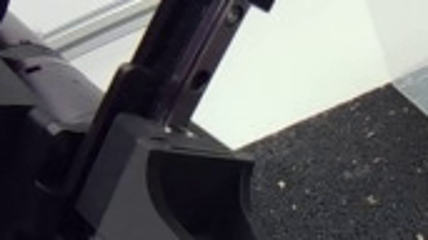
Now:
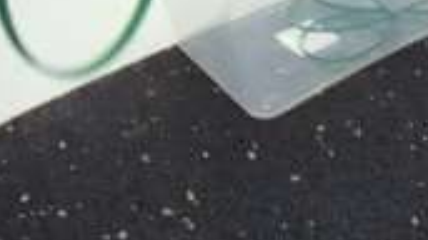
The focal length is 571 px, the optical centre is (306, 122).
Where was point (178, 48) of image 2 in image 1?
[393, 87]
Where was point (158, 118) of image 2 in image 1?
[380, 159]
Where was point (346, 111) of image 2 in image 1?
out of view
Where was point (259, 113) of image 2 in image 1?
out of view
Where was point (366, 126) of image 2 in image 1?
out of view
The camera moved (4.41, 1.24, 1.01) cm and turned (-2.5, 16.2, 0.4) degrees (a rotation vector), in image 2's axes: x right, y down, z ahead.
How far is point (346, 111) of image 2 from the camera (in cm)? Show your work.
In image 1: out of view, so can't triangulate
Estimated depth ~ 40.6 cm
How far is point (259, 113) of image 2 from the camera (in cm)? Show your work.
In image 1: out of view, so can't triangulate
Estimated depth ~ 40.1 cm
